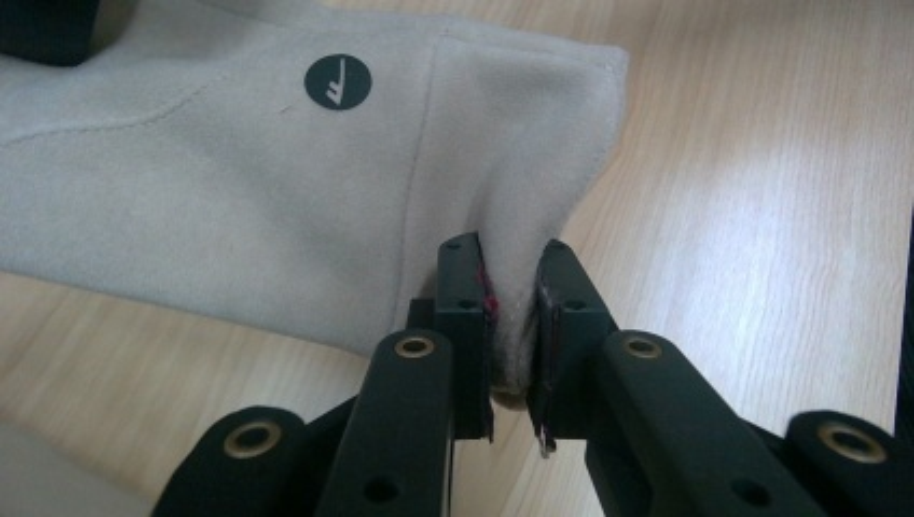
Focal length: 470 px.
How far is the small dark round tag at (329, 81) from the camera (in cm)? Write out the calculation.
True span ≈ 2.8 cm
Edge pixels: (305, 81), (371, 81)
Apparent span = 371 - 305 = 66 px
Depth = focal length * true span / apparent span = 470 * 2.8 / 66 = 19.9 cm
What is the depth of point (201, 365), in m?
0.206
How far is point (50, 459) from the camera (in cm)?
19.1
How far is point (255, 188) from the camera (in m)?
0.176
